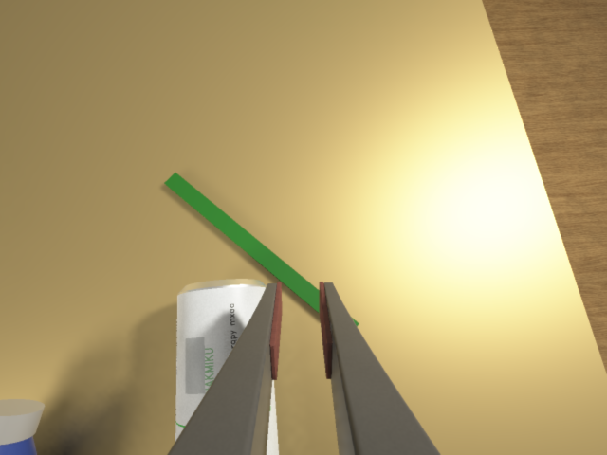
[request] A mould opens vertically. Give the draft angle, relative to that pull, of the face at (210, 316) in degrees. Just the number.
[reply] 85
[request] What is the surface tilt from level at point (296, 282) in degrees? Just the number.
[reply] 0
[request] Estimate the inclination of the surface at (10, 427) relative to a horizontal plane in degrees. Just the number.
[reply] 49
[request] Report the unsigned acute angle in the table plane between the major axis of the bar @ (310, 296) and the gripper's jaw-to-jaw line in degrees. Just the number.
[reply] 40
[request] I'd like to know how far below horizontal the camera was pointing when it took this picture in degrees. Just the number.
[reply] 73
